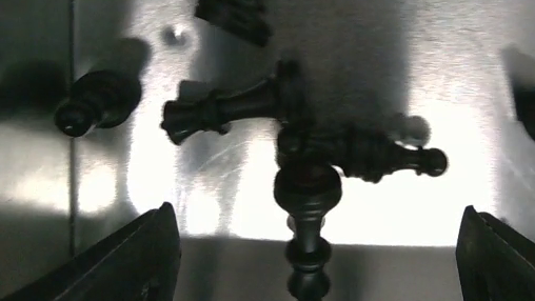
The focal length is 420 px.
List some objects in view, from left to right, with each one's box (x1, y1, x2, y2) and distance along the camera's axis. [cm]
1. black chess piece: [55, 69, 141, 138]; 10.4 cm
2. black chess piece: [161, 60, 311, 145]; 10.2 cm
3. black chess piece: [277, 124, 448, 183]; 10.9 cm

